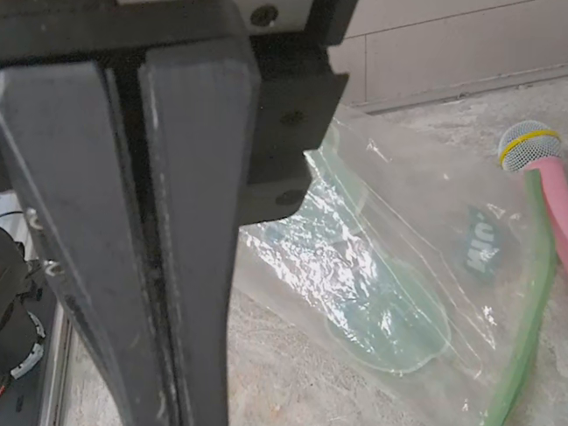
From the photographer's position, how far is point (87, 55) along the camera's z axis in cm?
10.0

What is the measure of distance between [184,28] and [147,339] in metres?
0.05

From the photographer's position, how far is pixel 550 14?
72.8cm

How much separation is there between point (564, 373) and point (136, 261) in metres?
0.47

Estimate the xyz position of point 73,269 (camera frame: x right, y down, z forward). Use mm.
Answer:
(-38, 10, 100)

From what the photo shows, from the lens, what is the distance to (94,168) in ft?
0.33

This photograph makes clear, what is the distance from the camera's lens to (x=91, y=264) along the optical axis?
10.1cm

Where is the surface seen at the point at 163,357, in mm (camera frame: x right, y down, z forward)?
(-23, 25, 106)

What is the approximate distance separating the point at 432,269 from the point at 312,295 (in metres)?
0.11

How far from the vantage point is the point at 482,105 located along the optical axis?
686 millimetres

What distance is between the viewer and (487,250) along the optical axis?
0.56m

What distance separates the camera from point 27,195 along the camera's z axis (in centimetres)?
10.2

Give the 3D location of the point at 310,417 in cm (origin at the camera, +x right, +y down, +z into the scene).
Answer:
(1.7, 15.6, 48.1)

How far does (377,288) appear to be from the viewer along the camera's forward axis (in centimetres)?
55.3

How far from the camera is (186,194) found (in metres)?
0.10

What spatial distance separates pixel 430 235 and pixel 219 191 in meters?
0.50
